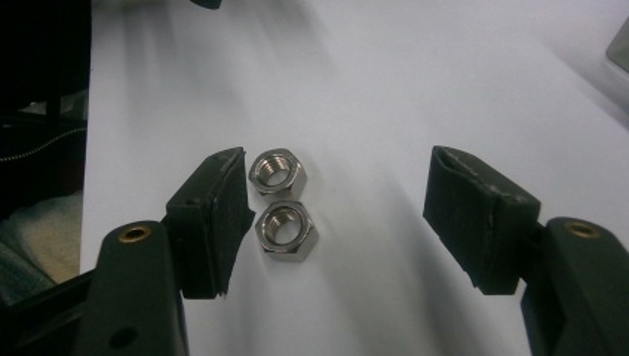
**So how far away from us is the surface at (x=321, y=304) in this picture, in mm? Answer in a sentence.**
The surface at (x=321, y=304) is at a depth of 117 millimetres.

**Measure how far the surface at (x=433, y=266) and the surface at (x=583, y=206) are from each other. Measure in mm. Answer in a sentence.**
The distance separating the surface at (x=433, y=266) and the surface at (x=583, y=206) is roughly 58 millimetres.

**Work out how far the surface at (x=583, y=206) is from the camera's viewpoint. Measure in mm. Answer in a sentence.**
Measured from the camera, the surface at (x=583, y=206) is 114 millimetres away.

